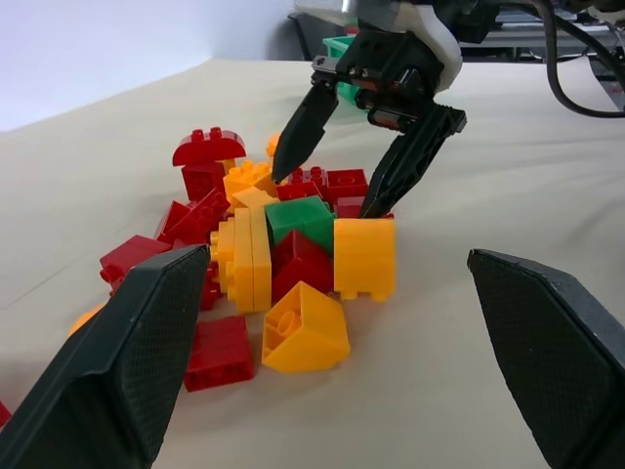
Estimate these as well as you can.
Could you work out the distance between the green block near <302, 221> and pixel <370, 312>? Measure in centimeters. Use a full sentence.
The segment joining the green block near <302, 221> and pixel <370, 312> has a length of 6.2 centimeters.
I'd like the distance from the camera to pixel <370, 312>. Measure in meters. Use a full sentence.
The camera is separated from pixel <370, 312> by 0.203 meters.
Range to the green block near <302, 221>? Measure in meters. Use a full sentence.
Looking through the camera, the green block near <302, 221> is about 0.215 meters away.
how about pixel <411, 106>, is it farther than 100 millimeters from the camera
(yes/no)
yes
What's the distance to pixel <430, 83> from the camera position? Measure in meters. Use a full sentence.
The camera is separated from pixel <430, 83> by 0.215 meters.
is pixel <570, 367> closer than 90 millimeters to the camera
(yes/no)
yes
